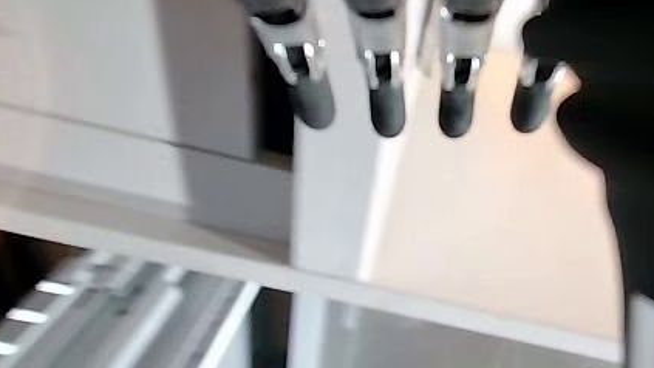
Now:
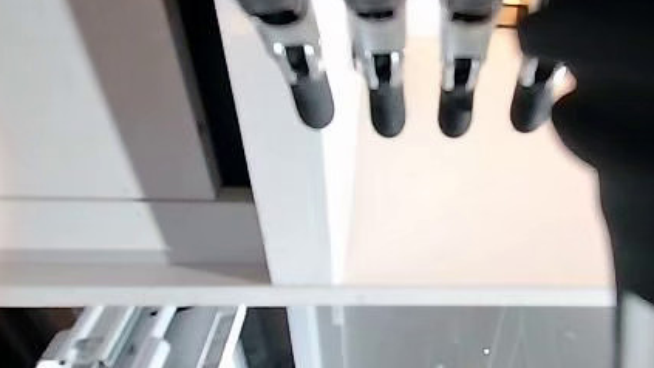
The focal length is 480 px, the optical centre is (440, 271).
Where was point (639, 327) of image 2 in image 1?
on the gripper
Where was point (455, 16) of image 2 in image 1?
on the gripper
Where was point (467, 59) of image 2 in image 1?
on the gripper
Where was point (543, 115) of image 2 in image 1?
on the gripper
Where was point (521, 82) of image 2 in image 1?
on the gripper
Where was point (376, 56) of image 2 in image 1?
on the gripper
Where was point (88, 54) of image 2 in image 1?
out of view
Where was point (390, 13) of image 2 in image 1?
on the gripper
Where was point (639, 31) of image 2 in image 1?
on the gripper
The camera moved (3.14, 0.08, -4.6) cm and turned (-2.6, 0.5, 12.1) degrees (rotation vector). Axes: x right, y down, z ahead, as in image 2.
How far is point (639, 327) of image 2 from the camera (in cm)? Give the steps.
In image 1: it moves with the camera, so can't triangulate
Estimated depth: about 7.9 cm
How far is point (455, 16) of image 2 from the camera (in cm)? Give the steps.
In image 1: it moves with the camera, so can't triangulate
Estimated depth: about 14.0 cm
